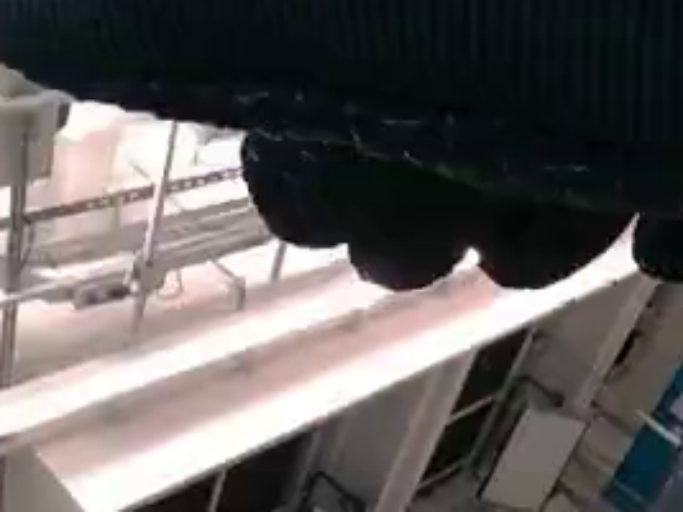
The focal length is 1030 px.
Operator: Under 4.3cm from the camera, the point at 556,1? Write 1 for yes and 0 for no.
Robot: 0
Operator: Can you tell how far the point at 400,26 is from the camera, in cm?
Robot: 6.2
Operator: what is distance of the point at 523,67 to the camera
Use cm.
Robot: 6.0
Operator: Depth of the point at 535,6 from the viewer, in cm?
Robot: 5.8
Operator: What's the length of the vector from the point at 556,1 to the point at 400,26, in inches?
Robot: 0.4
